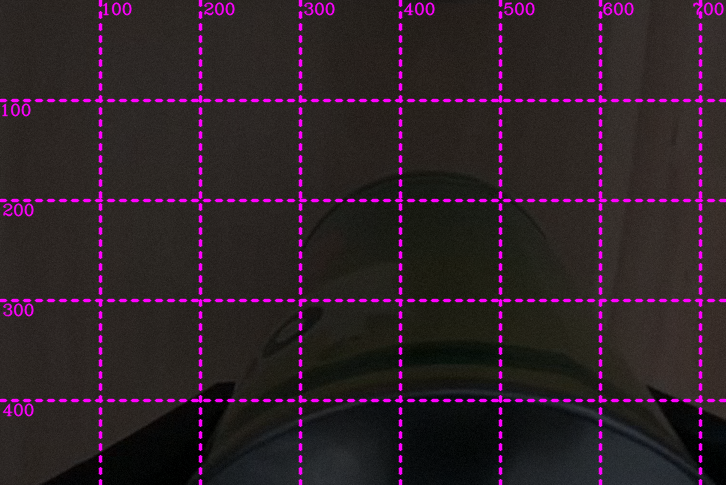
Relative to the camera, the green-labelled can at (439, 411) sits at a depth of 64 mm.
